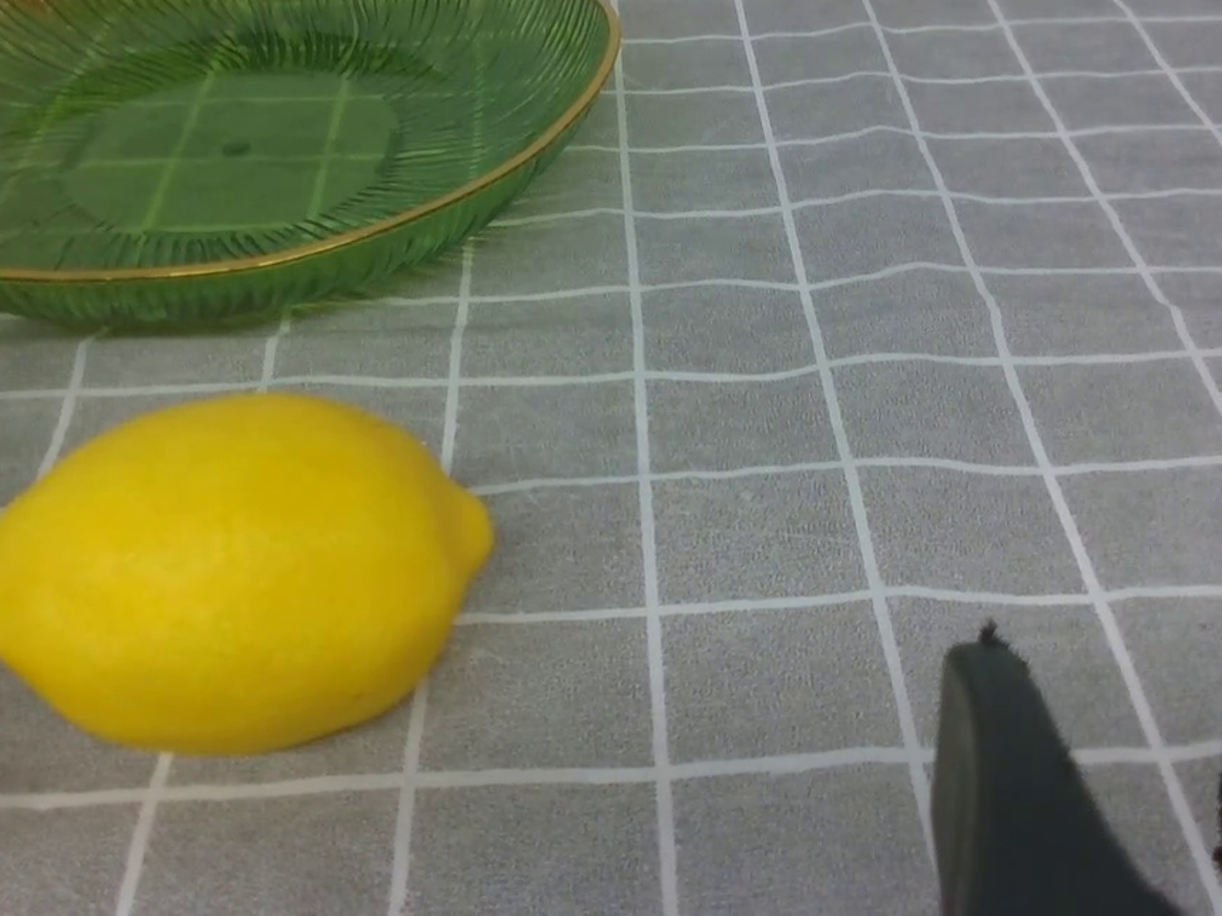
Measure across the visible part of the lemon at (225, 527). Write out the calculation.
Real size ~ 6.4 cm
Opposite edges: (203, 402), (267, 751)
Size in pixels = sqrt((267 - 203)**2 + (751 - 402)**2) = 355 px
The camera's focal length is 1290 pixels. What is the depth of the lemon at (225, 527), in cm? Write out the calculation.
Depth = focal length * real size / size in pixels = 1290 * 6.4 / 355 = 23.3 cm
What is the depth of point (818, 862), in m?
0.228
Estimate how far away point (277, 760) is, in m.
0.247
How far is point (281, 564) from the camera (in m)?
0.218
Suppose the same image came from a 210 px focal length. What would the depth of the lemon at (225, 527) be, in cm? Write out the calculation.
Depth = focal length * real size / size in pixels = 210 * 6.4 / 355 = 3.8 cm
